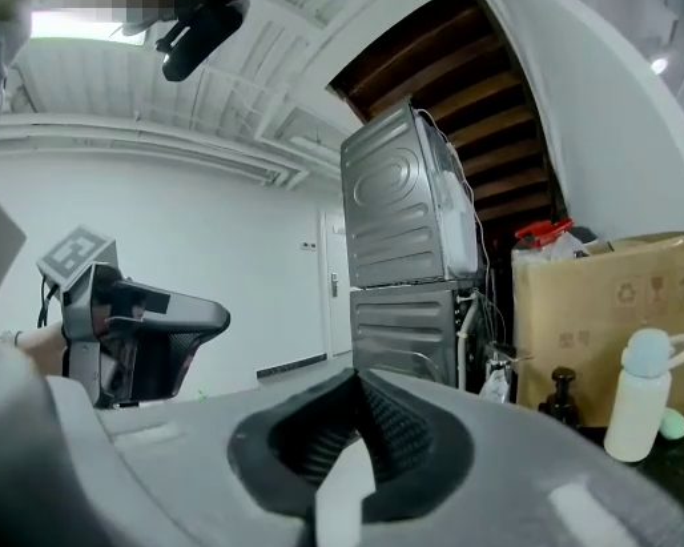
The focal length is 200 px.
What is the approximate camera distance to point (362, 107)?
146.7 cm

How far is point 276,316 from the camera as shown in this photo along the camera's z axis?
2.263 m

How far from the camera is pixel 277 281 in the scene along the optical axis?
2.332 m

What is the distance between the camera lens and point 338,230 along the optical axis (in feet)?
9.874

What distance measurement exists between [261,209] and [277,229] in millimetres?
309

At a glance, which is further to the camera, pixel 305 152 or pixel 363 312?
pixel 305 152

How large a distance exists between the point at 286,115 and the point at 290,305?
6.606 feet

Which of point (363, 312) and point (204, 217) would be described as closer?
point (363, 312)

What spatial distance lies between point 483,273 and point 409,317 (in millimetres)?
468

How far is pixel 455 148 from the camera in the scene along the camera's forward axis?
1384 millimetres

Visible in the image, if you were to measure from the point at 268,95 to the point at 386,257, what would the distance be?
1686mm

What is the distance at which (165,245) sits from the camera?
162.2 cm

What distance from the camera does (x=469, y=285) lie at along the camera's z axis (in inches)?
27.48

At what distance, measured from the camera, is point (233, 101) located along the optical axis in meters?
1.454

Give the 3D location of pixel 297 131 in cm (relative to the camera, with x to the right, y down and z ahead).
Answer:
(-48.8, -150.7, 185.7)

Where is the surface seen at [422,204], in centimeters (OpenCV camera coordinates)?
(31.1, -27.0, 72.2)
